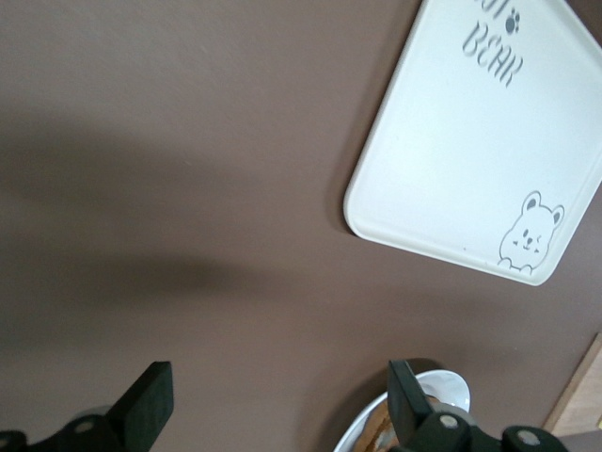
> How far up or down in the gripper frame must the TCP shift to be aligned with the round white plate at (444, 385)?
Moving 14.3 centimetres down aligns it.
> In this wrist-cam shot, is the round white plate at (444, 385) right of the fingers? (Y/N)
Y
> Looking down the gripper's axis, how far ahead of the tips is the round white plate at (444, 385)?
That'd be 25.1 centimetres.
